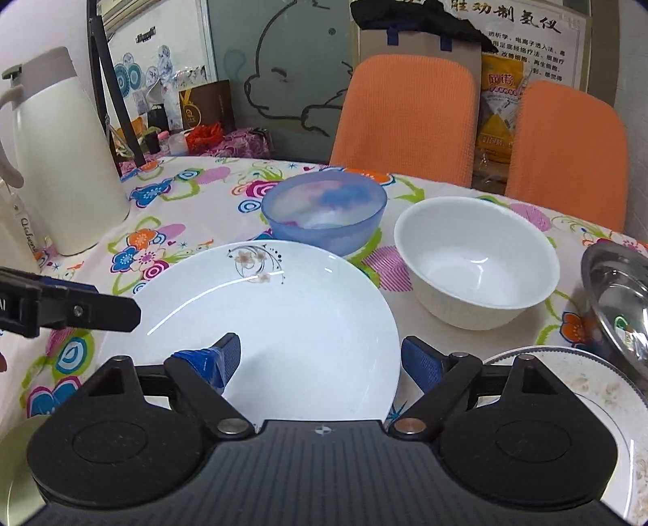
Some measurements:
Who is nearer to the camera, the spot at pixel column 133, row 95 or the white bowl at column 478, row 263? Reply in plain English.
Of the white bowl at column 478, row 263 and the spot at pixel column 133, row 95, the one nearer the lens is the white bowl at column 478, row 263.

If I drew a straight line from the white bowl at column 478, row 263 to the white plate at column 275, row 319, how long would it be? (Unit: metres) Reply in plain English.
The vector from the white bowl at column 478, row 263 to the white plate at column 275, row 319 has a length of 0.162 m.

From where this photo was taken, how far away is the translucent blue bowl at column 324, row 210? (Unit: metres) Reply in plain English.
The image puts the translucent blue bowl at column 324, row 210 at a depth of 0.287 m.

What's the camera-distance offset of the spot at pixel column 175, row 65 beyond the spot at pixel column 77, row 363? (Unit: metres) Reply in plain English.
The depth gap between the spot at pixel column 77, row 363 and the farther spot at pixel column 175, row 65 is 1.243 m.

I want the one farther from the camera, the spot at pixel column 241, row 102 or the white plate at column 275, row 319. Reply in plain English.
In terms of distance to the camera, between the spot at pixel column 241, row 102 and the white plate at column 275, row 319 the larger belongs to the spot at pixel column 241, row 102.

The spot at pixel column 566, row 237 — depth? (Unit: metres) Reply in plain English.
The z-distance from the camera to the spot at pixel column 566, row 237 is 0.246 m.

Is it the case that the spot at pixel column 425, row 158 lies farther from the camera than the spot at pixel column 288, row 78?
no

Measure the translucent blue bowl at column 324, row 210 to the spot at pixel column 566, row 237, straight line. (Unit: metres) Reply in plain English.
The distance from the translucent blue bowl at column 324, row 210 to the spot at pixel column 566, row 237 is 0.263 m.

